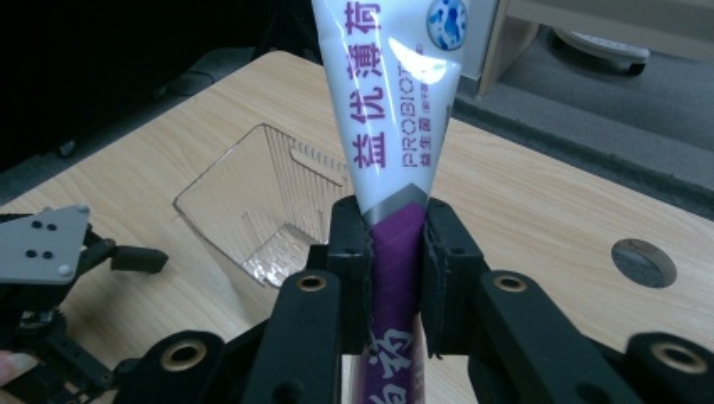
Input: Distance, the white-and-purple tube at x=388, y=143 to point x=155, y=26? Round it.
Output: 64 inches
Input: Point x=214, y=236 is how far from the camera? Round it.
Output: 11 inches
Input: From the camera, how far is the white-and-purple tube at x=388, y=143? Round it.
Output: 3 inches
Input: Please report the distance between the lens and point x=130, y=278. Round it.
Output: 13 inches
